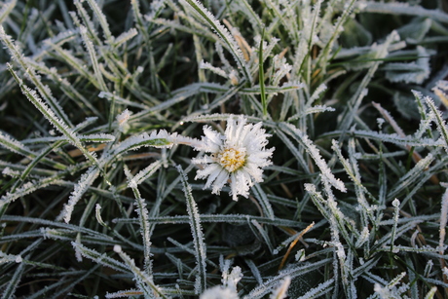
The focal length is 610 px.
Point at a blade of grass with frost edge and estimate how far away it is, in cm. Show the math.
Position in the image: (195, 234)
Edges: (179, 166), (205, 289)
Size in pixels = √((205 − 179)² + (289 − 166)²) = 126 px
True size ≈ 3.4 cm
Depth = focal length × true size ÷ size in pixels = 610 × 3.4 ÷ 126 = 16.5 cm
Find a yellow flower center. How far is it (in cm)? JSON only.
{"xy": [232, 159], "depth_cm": 16.7}
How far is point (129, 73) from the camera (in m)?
0.204
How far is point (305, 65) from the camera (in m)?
0.196
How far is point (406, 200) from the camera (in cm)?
18.6
